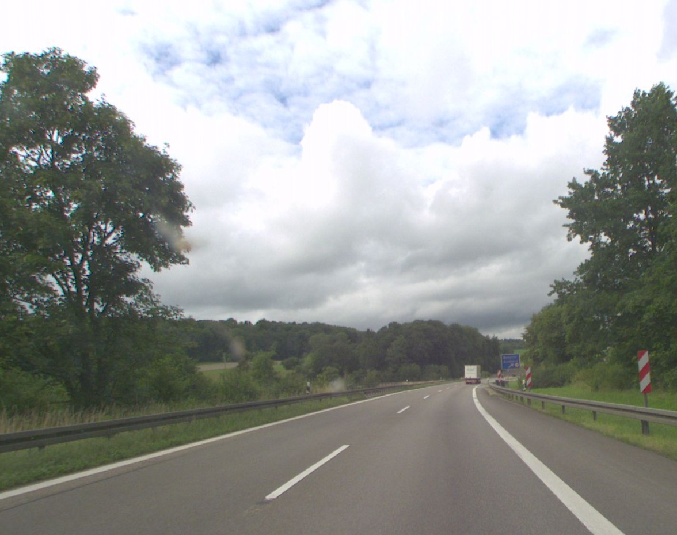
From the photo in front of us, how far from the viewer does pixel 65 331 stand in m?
16.8

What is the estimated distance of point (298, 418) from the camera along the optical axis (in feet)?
70.9

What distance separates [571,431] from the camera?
541 inches

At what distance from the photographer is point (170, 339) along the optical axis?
22048 mm

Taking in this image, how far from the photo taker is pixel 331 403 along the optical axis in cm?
3027

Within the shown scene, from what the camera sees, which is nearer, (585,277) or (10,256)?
(10,256)

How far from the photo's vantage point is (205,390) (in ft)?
106

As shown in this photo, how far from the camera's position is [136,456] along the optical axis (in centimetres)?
1186

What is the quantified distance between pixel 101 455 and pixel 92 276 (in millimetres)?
9094

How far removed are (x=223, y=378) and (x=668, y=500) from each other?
27.9 metres

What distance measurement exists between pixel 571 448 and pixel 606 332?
23.8 metres

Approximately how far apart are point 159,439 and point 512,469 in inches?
346

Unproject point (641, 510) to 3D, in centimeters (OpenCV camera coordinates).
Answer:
(335, 262, 539)

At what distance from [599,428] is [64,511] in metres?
12.3

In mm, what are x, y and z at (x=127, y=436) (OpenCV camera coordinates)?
(-4675, 3825, 13074)

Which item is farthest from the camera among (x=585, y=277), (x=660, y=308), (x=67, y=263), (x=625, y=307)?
(x=585, y=277)

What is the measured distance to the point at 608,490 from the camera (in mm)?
6549

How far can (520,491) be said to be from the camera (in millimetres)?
6698

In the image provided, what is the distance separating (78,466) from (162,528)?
5.44m

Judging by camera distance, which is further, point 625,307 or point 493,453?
point 625,307

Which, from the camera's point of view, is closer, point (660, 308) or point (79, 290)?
point (79, 290)

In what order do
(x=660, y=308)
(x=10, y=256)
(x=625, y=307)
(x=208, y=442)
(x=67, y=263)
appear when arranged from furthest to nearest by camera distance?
(x=625, y=307)
(x=660, y=308)
(x=67, y=263)
(x=10, y=256)
(x=208, y=442)

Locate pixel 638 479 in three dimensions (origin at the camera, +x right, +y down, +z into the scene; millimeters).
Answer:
(4350, 2980, 7139)
